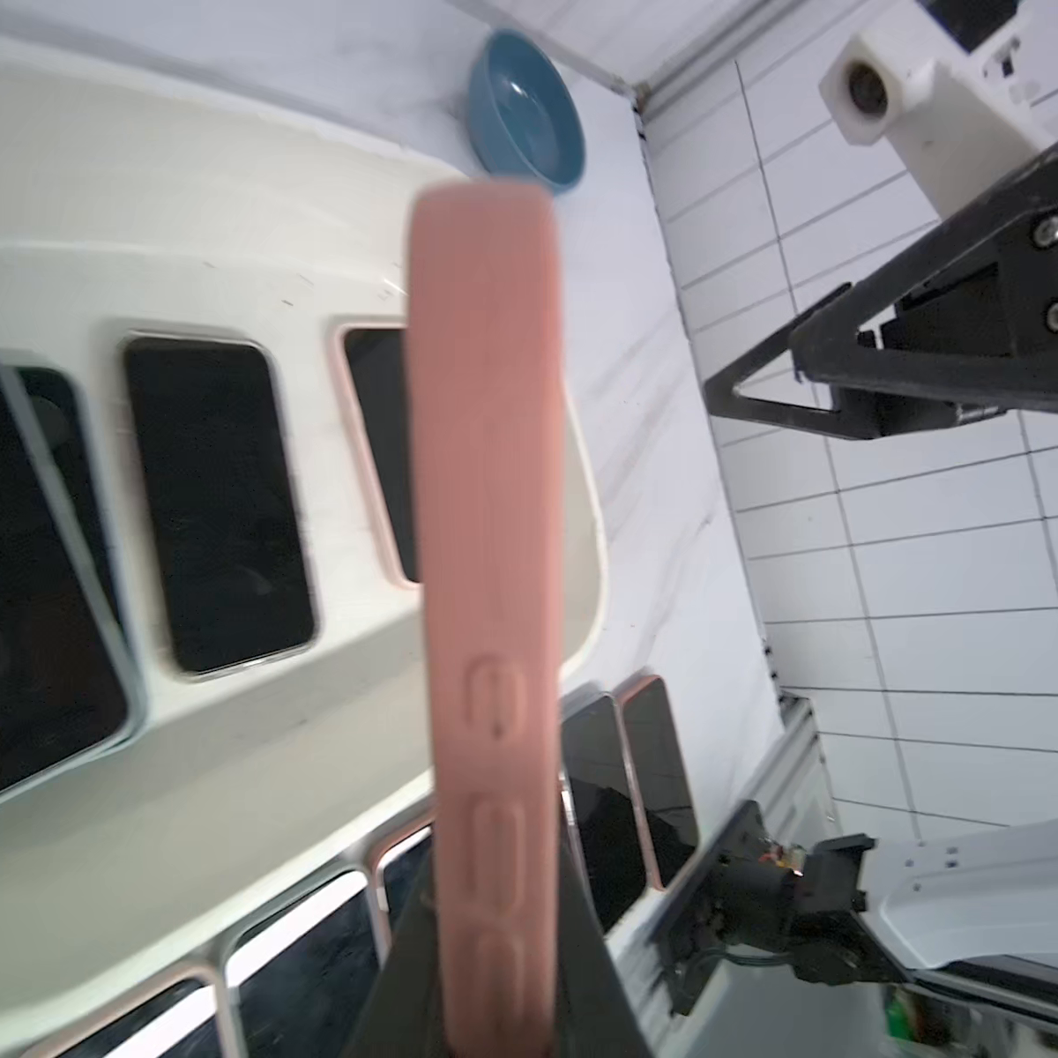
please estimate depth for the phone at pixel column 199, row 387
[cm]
It's 27.9cm away.
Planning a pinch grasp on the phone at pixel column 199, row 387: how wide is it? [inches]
Just about 2.5in.
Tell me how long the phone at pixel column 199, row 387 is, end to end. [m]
Somewhere around 0.146m.
